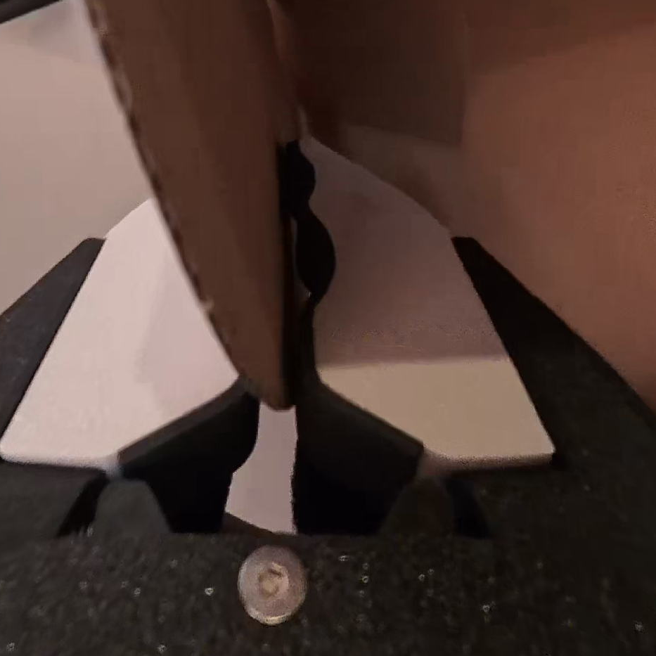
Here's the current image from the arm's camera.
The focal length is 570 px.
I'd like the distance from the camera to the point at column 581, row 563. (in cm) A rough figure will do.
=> 6 cm.
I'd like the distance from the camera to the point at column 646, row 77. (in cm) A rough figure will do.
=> 29 cm.
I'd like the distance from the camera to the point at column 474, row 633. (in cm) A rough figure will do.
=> 5 cm.
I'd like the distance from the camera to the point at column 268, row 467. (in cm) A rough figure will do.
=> 27 cm.
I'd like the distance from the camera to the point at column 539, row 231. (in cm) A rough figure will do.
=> 28 cm.
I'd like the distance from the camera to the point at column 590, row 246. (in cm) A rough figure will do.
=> 28 cm.
